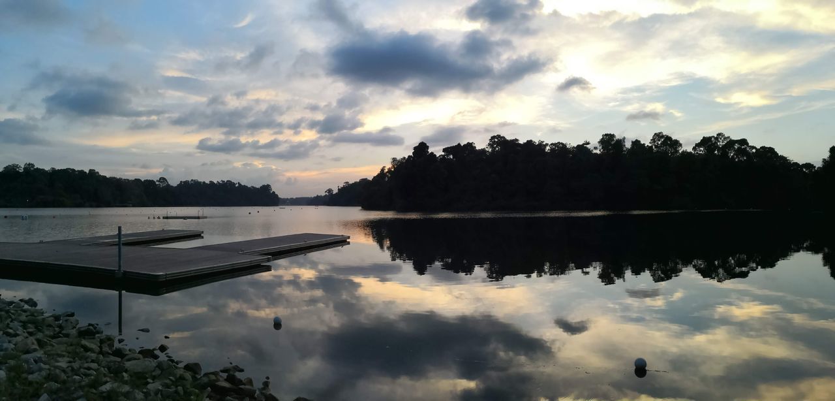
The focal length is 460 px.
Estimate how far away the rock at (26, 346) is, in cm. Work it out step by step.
Edge pixels: (14, 346), (38, 346)
True span ≈ 32.1 cm
Span in the image = 38 - 14 = 24 px
Distance = focal length × true span / span in the image = 460 × 32.1 / 24 = 615.2 cm
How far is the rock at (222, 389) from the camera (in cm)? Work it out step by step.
Edge pixels: (210, 387), (235, 387)
True span ≈ 31.9 cm
Span in the image = 235 - 210 = 25 px
Distance = focal length × true span / span in the image = 460 × 31.9 / 25 = 587.0 cm
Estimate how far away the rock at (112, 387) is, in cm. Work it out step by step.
Edge pixels: (98, 387), (130, 388)
True span ≈ 33.9 cm
Span in the image = √((130 - 98)² + (388 - 387)²) = 32 px
Distance = focal length × true span / span in the image = 460 × 33.9 / 32 = 487.3 cm
